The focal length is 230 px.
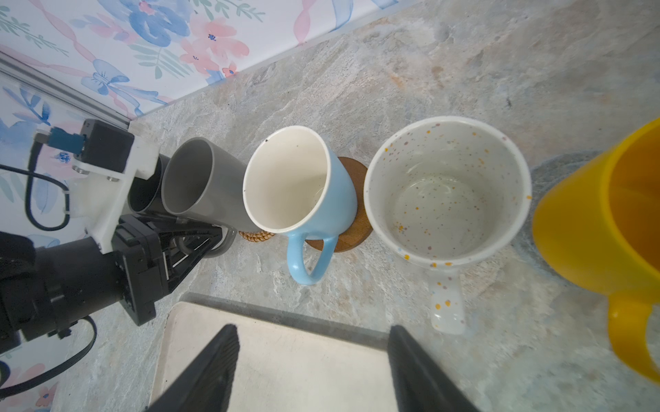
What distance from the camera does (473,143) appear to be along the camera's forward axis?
0.495 ft

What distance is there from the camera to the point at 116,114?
65.1 cm

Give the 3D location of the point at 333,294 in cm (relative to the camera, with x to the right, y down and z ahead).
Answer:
(2.4, 9.3, 26.0)

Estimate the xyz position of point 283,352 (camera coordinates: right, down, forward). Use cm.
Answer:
(-3.2, 15.8, 26.8)

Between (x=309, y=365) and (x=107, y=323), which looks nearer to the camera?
(x=309, y=365)

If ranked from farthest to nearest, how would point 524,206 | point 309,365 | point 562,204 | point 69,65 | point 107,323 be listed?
1. point 69,65
2. point 107,323
3. point 309,365
4. point 562,204
5. point 524,206

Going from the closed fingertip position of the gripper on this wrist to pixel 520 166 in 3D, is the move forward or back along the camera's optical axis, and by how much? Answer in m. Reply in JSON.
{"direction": "forward", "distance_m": 0.029}

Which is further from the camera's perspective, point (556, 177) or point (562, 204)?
point (556, 177)

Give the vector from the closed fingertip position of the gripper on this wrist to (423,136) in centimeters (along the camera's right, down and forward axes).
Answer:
(8.0, -9.6, 6.9)

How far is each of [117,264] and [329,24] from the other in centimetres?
41.2

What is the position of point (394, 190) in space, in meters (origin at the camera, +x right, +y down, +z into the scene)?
(0.078, -0.014, 0.219)

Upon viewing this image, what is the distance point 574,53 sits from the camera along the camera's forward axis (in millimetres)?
208

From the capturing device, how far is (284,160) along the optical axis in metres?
0.219

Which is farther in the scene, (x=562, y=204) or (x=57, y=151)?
(x=57, y=151)

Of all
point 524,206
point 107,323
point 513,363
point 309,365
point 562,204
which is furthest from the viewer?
point 107,323

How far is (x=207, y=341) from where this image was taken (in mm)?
324

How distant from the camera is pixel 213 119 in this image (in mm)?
447

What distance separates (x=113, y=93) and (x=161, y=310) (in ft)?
1.722

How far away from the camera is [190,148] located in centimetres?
25.5

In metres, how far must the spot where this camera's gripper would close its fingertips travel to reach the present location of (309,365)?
0.191

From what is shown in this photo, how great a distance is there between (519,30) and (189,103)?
550 millimetres

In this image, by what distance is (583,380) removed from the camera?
0.532 feet

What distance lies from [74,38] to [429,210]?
2.211ft

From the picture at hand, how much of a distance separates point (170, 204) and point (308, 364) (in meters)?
0.218

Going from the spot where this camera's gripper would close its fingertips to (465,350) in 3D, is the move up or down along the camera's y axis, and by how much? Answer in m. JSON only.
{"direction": "down", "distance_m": 0.064}

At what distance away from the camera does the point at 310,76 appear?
355mm

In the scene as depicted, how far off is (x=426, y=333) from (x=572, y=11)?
31.0 centimetres
